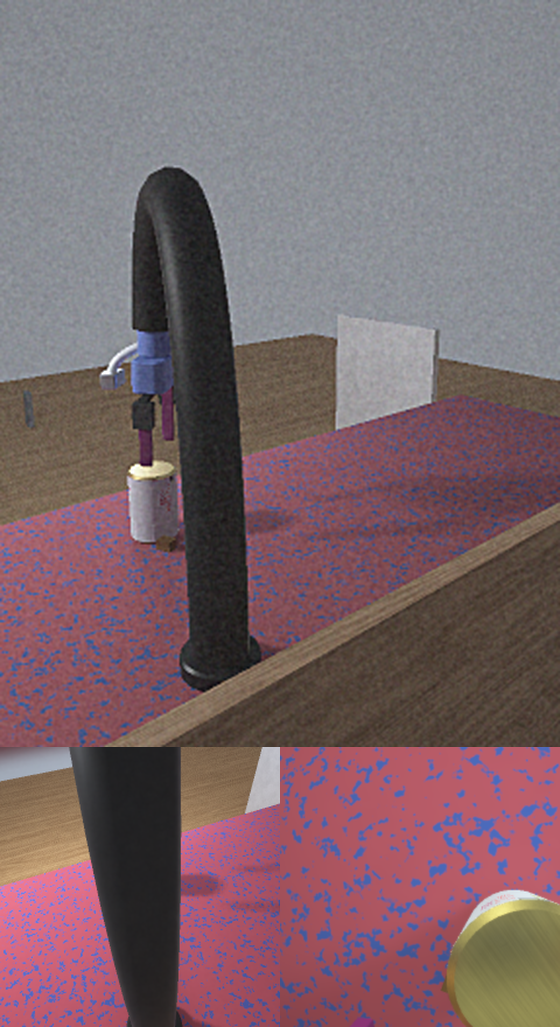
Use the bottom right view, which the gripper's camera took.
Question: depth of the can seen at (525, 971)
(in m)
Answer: 0.125 m

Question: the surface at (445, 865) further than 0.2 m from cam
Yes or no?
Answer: Yes

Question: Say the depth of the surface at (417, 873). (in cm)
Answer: 24.8 cm

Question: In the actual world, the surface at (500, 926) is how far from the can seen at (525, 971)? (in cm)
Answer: 2.3 cm

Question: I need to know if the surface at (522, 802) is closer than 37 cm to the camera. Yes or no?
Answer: Yes

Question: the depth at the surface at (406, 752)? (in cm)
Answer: 24.8 cm

